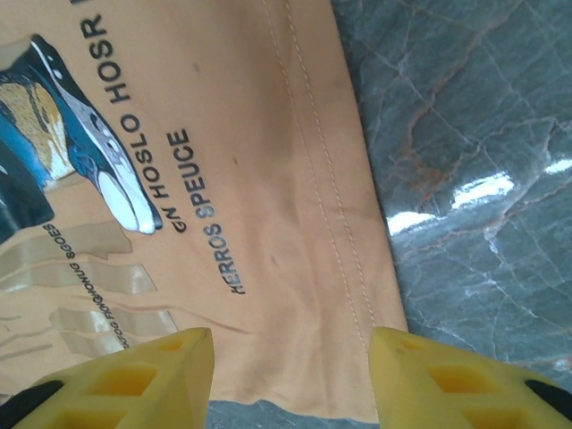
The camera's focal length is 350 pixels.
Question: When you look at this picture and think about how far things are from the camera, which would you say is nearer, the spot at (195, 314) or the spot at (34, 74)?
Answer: The spot at (34, 74)

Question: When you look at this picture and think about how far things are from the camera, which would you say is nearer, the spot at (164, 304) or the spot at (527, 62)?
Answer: The spot at (527, 62)

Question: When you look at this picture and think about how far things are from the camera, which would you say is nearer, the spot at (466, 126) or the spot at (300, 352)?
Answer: The spot at (466, 126)

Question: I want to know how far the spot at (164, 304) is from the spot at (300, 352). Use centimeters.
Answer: 7.3cm

